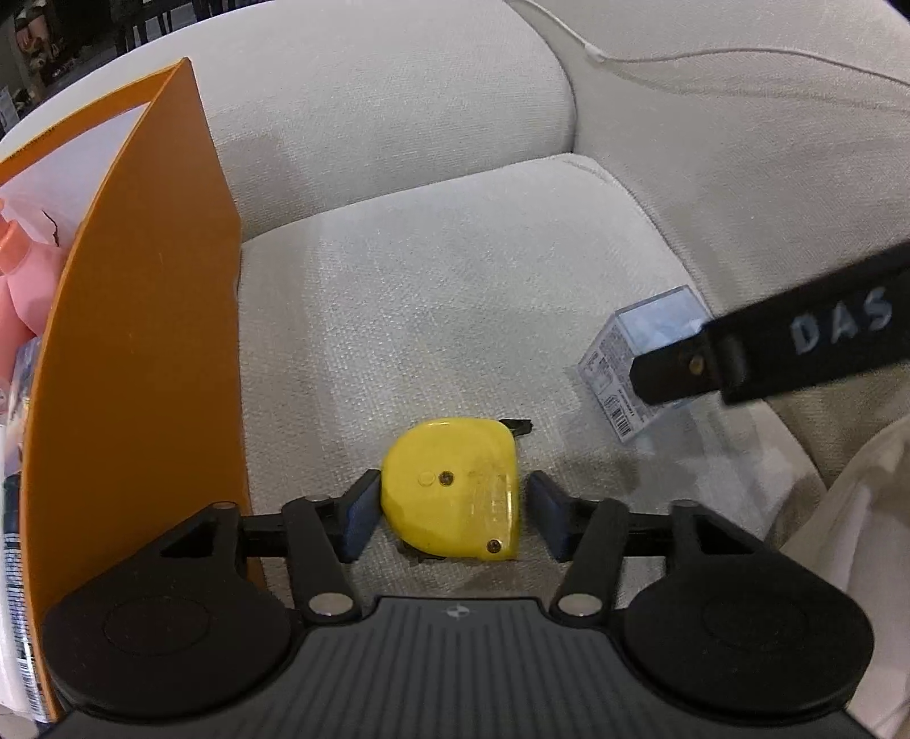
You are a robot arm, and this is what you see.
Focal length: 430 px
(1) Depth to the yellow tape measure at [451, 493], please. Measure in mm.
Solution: Approximately 130 mm.
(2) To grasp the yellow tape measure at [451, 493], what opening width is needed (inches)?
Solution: Roughly 1.7 in.
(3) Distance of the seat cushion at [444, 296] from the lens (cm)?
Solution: About 20.6 cm from the camera.
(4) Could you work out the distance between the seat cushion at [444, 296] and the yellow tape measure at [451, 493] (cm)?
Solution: I'd say 10.8 cm.
